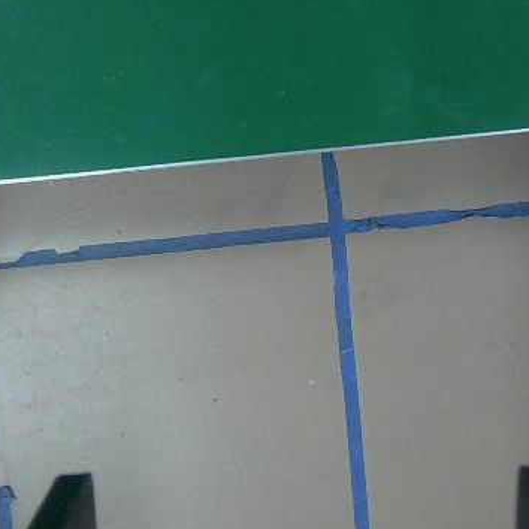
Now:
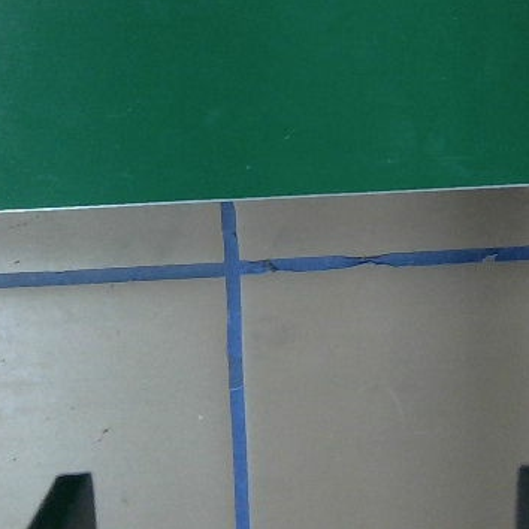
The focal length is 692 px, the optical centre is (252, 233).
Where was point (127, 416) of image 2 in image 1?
[236, 384]
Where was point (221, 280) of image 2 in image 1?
[326, 240]
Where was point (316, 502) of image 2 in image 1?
[432, 465]
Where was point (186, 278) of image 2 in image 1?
[290, 240]
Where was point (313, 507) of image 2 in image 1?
[429, 470]
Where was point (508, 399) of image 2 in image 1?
out of view
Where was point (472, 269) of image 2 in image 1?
out of view
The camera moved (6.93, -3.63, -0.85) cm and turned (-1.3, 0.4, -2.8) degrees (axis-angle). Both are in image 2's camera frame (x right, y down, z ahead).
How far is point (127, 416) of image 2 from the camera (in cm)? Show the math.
In image 1: (236, 384)
Lens distortion: small
With the camera's turn undone = (236, 384) rotated by (1.3, -0.4, 2.8) degrees = (224, 367)
Parallax in x = 224 - 127 = 97 px
Pixels from centre = 224 - 252 = -28 px
Depth = (focal length * move right - pixels from centre * move ahead) / parallax = (692 * 6.93 - (-28) * (-0.85)) / 97 = (4795.56 - 23.8) / 97 = 4771.76 / 97 = 49.2 cm
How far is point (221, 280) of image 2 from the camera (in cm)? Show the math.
In image 1: (326, 240)
Lens distortion: small
With the camera's turn undone = (326, 240) rotated by (1.3, -0.4, 2.8) degrees = (321, 228)
Parallax in x = 321 - 221 = 100 px
Pixels from centre = 321 - 252 = 69 px
Depth = (focal length * move right - pixels from centre * move ahead) / parallax = (692 * 6.93 - 69 * (-0.85)) / 100 = (4795.56 - (-58.65)) / 100 = 4854.21 / 100 = 48.5 cm
